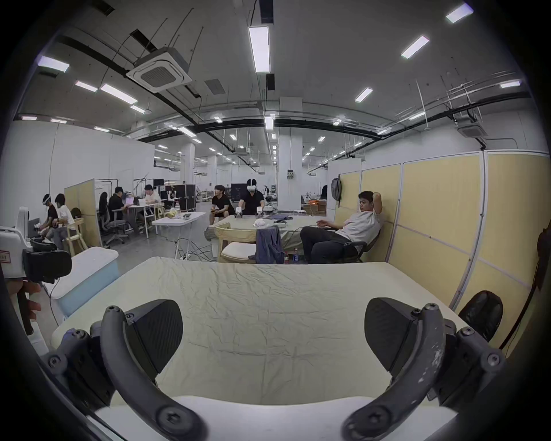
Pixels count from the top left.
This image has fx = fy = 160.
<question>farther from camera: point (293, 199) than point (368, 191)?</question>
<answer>yes</answer>
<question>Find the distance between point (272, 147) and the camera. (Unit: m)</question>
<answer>7.33</answer>
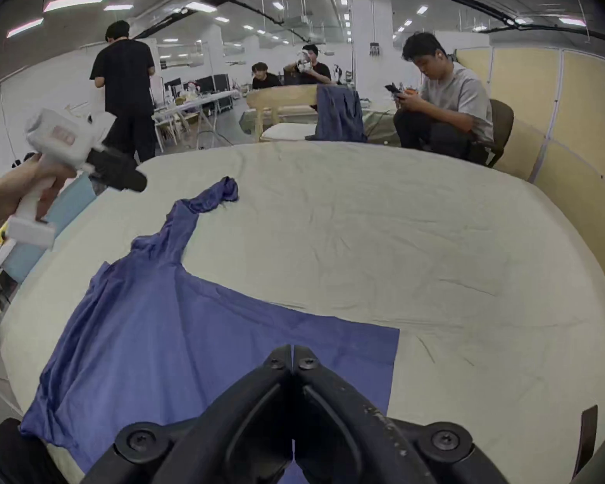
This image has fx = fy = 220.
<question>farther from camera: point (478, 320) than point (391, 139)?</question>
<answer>no</answer>
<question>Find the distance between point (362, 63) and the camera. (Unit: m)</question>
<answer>4.42</answer>
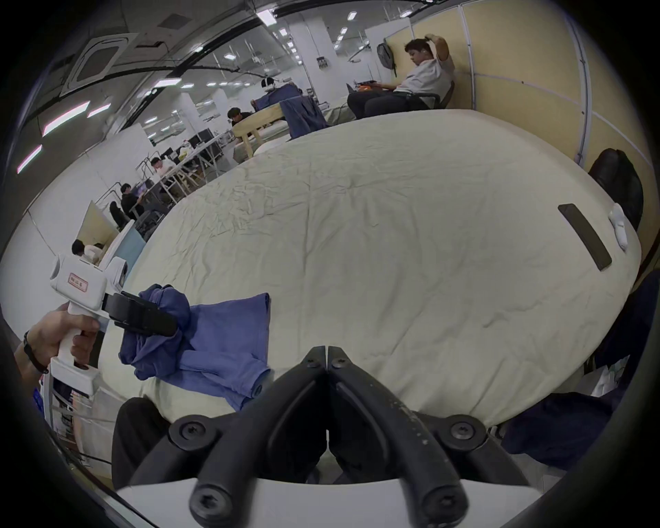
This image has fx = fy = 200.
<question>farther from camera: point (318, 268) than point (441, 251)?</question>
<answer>yes</answer>
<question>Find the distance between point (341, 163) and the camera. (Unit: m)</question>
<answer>0.49</answer>
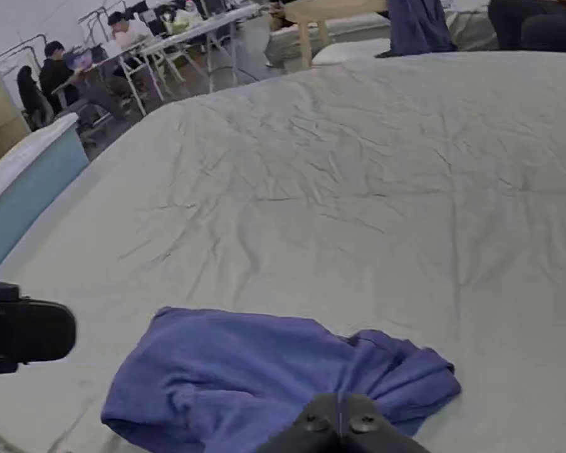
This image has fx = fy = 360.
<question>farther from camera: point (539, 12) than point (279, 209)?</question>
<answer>yes</answer>
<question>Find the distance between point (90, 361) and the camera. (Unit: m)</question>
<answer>0.40</answer>
